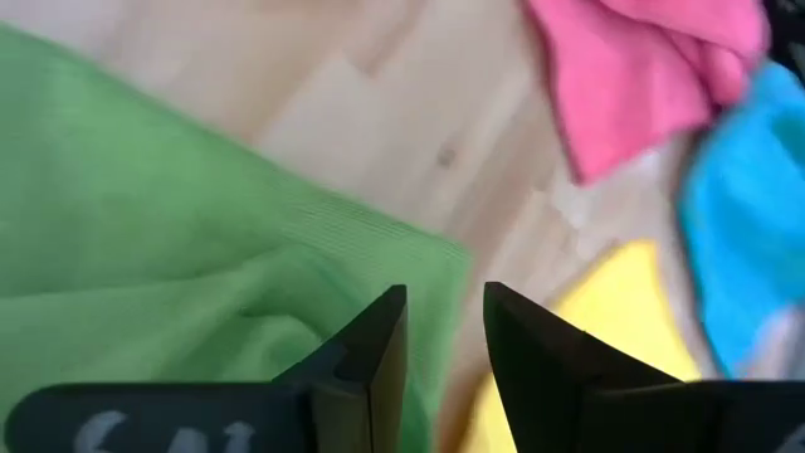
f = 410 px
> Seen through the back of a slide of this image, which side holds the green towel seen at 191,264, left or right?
right
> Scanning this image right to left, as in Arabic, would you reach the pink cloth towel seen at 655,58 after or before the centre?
before
